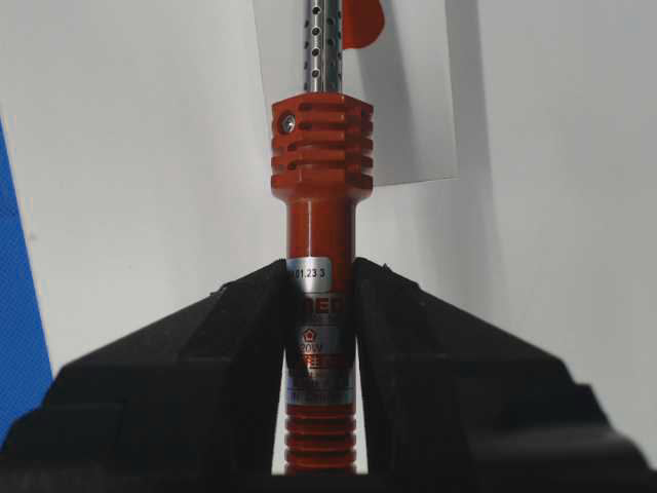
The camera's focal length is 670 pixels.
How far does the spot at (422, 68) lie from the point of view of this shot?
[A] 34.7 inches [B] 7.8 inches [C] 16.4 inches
[B]
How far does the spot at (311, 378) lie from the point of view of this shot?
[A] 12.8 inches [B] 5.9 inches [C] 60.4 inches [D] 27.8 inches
[B]
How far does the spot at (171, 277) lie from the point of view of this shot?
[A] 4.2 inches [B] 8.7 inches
[B]
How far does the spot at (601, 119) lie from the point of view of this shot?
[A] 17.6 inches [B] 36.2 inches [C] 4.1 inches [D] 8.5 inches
[D]
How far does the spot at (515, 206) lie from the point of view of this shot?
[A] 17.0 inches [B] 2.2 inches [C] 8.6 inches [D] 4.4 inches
[C]
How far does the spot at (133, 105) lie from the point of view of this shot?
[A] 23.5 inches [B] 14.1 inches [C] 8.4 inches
[C]
